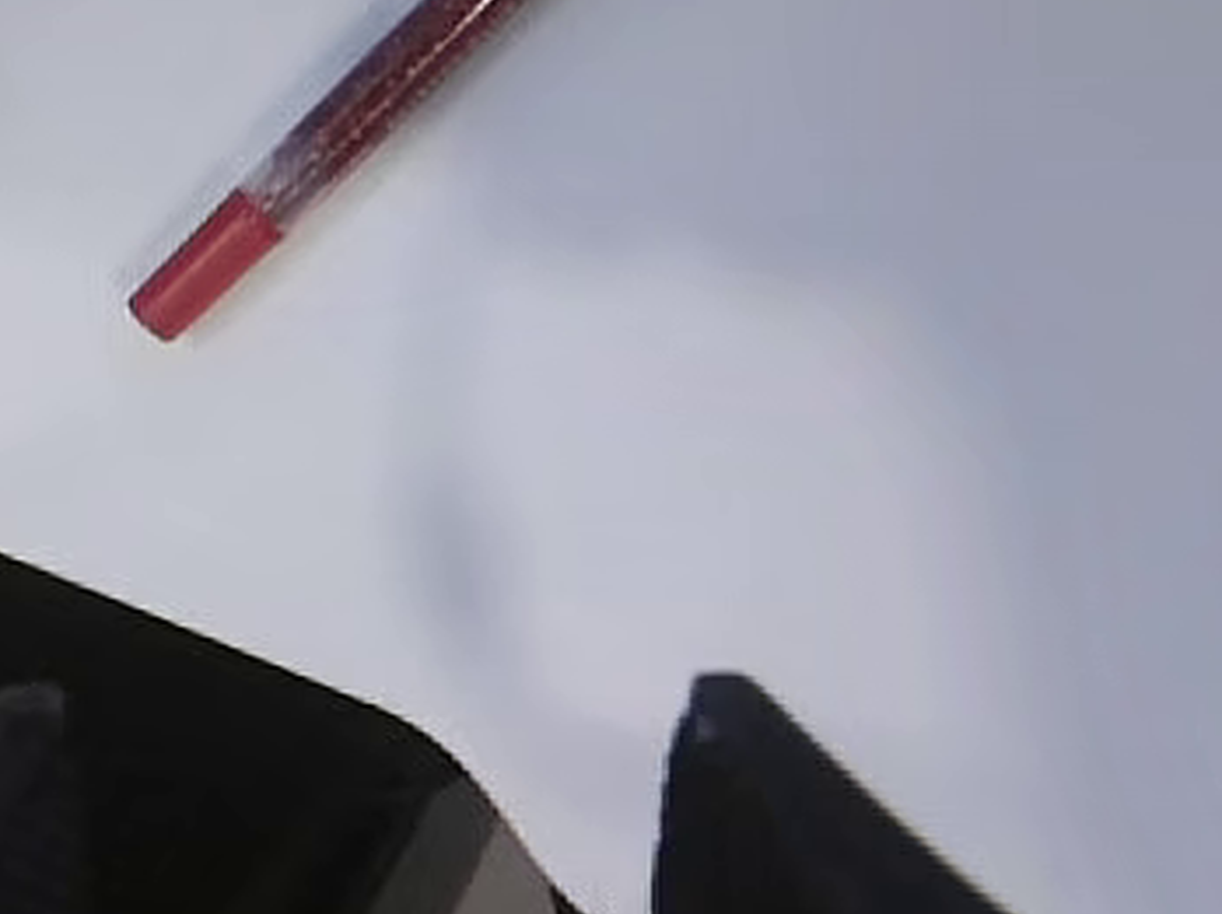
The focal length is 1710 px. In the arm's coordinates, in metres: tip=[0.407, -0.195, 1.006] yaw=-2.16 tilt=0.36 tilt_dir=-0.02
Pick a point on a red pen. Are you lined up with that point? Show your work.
Red pen: pixel (383, 75)
Spot straight below the gripper: (563, 363)
Offset right in the image ~ -0.034 m
Offset up in the image ~ 0.055 m
Image right, in the arm's axes = (cos(yaw), sin(yaw)) = (cos(-2.16), sin(-2.16)) = (-0.556, -0.831)
Image up, in the arm's axes = (-sin(yaw), cos(yaw)) = (0.831, -0.556)
Move = offset right * image right + offset up * image up = -0.034 * (-0.556, -0.831) + 0.055 * (0.831, -0.556) = (0.065, -0.002) m
New position = tip + move = (0.407, -0.195) + (0.065, -0.002) = (0.472, -0.197) m
Distance to move = sqrt(0.065**2 + (-0.002)**2) = 0.065 m
Lined up (within 0.02 m)? 0.065 >= 0.02, so no
